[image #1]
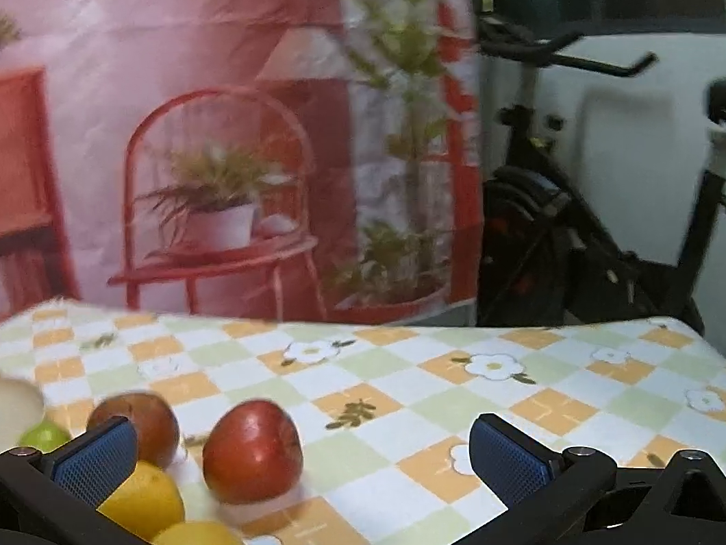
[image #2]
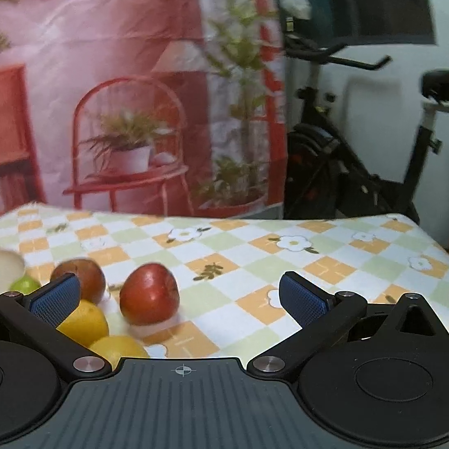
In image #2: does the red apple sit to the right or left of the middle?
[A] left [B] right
A

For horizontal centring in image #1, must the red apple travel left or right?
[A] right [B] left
A

